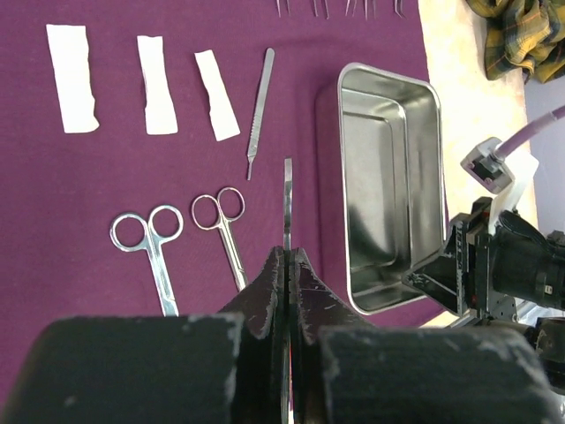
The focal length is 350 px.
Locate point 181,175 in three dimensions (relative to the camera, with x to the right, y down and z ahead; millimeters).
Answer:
(-84, -30, 274)

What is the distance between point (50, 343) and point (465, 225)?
12.44 inches

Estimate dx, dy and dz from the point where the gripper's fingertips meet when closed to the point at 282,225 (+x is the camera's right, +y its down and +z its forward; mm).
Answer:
(-6, -7, 178)

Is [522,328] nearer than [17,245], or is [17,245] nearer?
[17,245]

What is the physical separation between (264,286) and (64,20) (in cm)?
24.6

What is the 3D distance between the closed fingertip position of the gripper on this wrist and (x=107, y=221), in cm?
16.1

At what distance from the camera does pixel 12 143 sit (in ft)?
0.70

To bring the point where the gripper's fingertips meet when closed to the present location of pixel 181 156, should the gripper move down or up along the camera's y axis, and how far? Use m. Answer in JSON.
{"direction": "up", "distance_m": 0.064}

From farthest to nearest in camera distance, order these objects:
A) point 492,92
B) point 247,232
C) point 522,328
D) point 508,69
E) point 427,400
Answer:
1. point 492,92
2. point 508,69
3. point 522,328
4. point 247,232
5. point 427,400

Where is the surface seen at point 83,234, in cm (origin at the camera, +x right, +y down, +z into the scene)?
(-14.0, 1.5, 23.5)

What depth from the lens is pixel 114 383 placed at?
30 millimetres

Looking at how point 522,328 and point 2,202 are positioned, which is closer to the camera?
point 2,202

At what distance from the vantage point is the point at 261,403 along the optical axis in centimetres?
5.8

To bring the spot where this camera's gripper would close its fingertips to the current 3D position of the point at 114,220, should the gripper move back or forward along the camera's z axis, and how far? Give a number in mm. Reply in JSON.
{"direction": "forward", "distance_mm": 96}

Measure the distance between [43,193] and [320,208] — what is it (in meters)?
0.23

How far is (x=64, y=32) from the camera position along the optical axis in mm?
229

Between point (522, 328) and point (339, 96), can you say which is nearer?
point (339, 96)

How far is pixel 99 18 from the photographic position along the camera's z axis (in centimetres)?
24.2

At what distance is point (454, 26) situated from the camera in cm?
50.6

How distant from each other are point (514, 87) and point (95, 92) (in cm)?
67.3

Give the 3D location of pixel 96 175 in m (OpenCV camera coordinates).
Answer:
(-0.134, -0.026, 0.240)

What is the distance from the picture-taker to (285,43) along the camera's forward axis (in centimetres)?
33.2

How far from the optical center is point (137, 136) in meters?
0.26

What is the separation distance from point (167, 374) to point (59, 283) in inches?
9.59

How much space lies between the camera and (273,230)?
32.1 centimetres

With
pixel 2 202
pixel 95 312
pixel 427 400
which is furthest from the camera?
pixel 95 312

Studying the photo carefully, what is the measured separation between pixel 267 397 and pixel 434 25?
1.811ft
